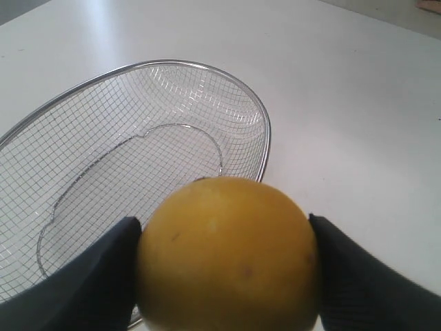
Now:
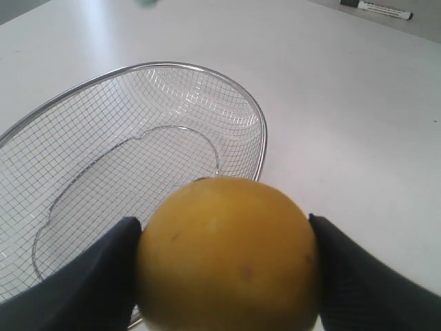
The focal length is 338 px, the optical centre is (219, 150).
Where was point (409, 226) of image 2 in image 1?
[413, 225]
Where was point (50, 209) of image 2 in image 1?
[55, 207]
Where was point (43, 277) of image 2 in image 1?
[47, 274]
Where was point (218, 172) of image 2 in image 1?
[221, 170]
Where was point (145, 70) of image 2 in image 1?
[149, 68]
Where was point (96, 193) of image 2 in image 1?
[100, 191]
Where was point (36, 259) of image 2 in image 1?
[40, 256]
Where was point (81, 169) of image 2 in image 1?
[85, 167]
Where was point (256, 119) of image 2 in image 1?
[260, 117]
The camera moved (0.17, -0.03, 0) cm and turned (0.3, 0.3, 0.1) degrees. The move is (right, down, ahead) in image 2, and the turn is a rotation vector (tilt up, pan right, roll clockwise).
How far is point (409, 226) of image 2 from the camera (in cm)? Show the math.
In image 1: (413, 225)
Lens distortion: small
With the camera's turn undone = (413, 225) rotated by (-0.3, -0.3, -0.1) degrees = (411, 226)
Parallax in x = 411 - 409 = 2 px, too small to triangulate
Estimated depth ≈ 34.2 cm
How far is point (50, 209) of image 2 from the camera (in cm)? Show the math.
In image 1: (55, 207)
Lens distortion: small
With the camera's turn undone = (55, 207) rotated by (-0.3, -0.3, -0.1) degrees = (53, 209)
Parallax in x = 53 - 50 = 3 px, too small to triangulate
Estimated depth ≈ 32.7 cm
